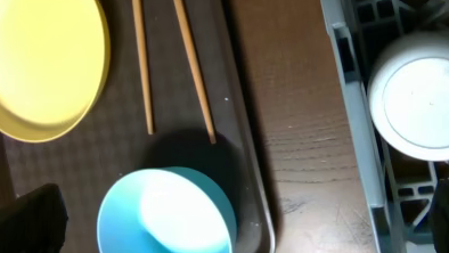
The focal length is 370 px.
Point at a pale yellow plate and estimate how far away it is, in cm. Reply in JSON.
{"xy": [34, 37], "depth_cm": 37.1}
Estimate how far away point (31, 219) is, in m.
0.081
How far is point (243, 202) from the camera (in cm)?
31.3
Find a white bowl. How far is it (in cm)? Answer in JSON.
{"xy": [434, 96], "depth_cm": 17.1}
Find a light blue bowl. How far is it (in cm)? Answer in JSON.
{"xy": [166, 221], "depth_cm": 33.8}
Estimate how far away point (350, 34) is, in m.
0.192
